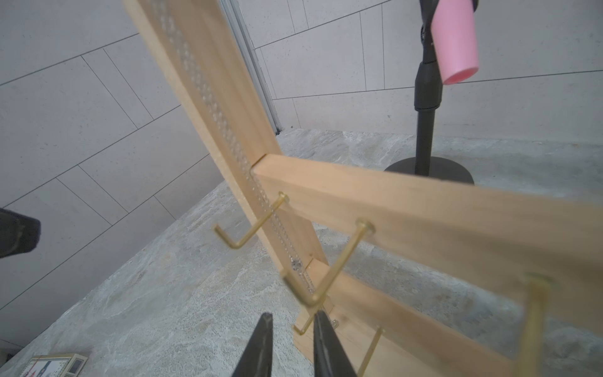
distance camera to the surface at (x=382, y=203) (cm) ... 7
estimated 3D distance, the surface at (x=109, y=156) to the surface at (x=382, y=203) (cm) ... 55
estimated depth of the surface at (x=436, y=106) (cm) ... 22
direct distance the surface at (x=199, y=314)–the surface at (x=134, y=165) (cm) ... 36
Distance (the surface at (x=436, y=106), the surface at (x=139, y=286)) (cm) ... 50
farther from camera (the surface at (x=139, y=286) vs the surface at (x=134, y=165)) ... surface at (x=134, y=165)
